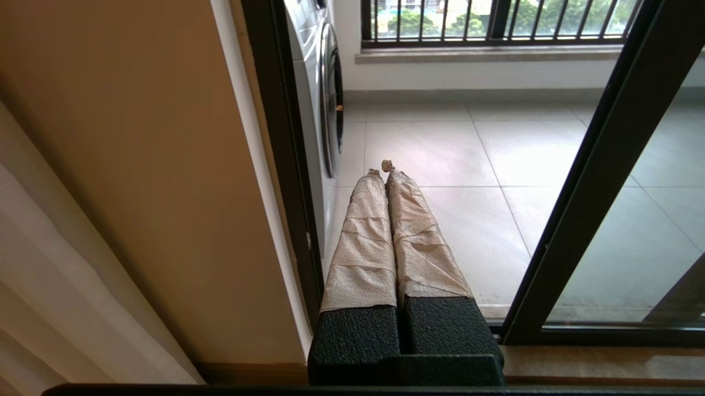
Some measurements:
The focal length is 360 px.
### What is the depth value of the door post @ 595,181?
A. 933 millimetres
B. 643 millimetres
B

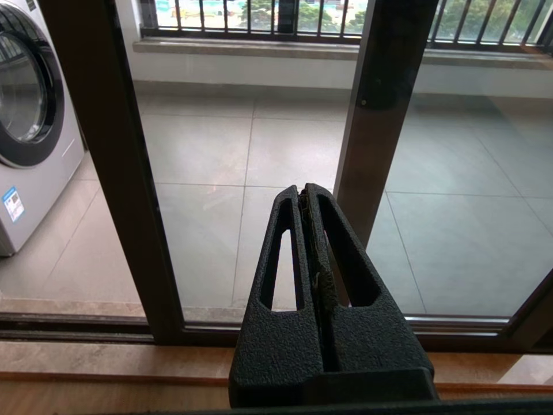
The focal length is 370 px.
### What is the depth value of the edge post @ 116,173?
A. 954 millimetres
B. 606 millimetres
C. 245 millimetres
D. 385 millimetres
B

